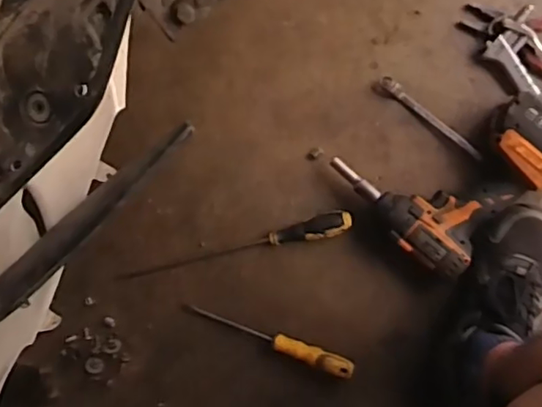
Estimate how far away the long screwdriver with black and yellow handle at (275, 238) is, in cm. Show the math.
Opposite edges: (117, 278), (353, 218)
Real size across the view ≈ 33.4 cm
Size in the image = sqrt((353 - 117)^2 + (278 - 218)^2) = 244 px
Focal length ≈ 570 px
Distance from the camera = focal length * real size / size in the image = 570 * 33.4 / 244 = 78.0 cm
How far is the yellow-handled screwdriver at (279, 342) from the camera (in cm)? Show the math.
Opposite edges: (184, 304), (353, 371)
Real size across the view ≈ 24.8 cm
Size in the image = sqrt((353 - 184)^2 + (371 - 304)^2) = 182 px
Distance from the camera = focal length * real size / size in the image = 570 * 24.8 / 182 = 77.7 cm
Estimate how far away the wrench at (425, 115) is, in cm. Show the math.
Opposite edges: (376, 81), (482, 156)
Real size across the view ≈ 16.8 cm
Size in the image = sqrt((482 - 376)^2 + (156 - 81)^2) = 130 px
Distance from the camera = focal length * real size / size in the image = 570 * 16.8 / 130 = 73.7 cm
